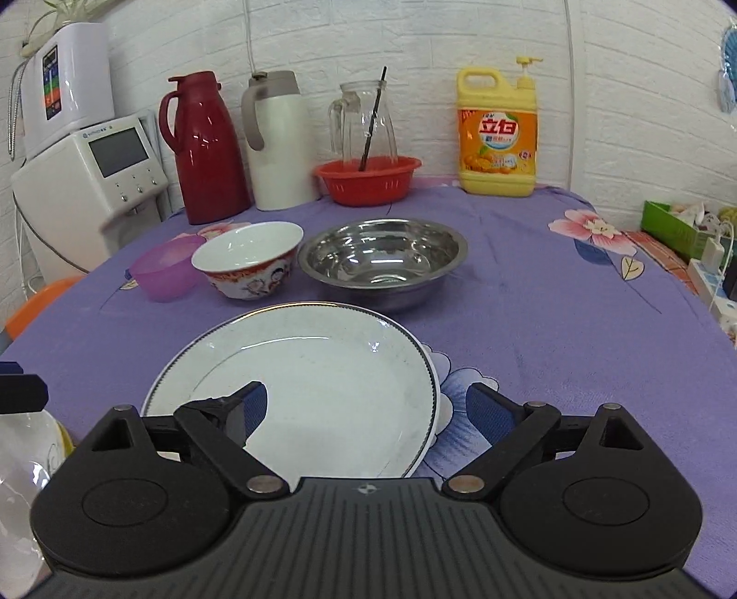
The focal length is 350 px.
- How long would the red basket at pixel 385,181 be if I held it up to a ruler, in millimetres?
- 142 mm.
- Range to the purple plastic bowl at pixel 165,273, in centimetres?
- 31 cm.
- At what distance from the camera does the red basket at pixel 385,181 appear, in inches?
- 20 in.
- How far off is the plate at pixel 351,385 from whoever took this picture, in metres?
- 0.21 m.
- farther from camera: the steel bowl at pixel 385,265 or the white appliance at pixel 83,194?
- The white appliance.
